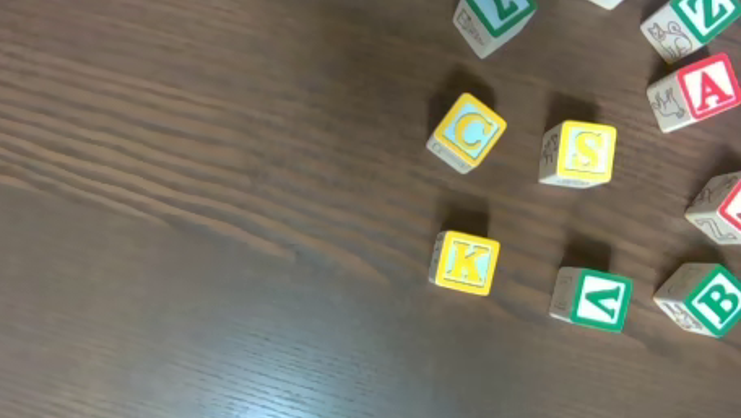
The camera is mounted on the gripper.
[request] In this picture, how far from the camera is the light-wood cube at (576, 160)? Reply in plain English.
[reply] The camera is separated from the light-wood cube at (576, 160) by 283 mm.
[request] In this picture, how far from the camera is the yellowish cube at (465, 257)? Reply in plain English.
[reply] The camera is separated from the yellowish cube at (465, 257) by 285 mm.
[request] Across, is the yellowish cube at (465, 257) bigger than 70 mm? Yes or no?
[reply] no
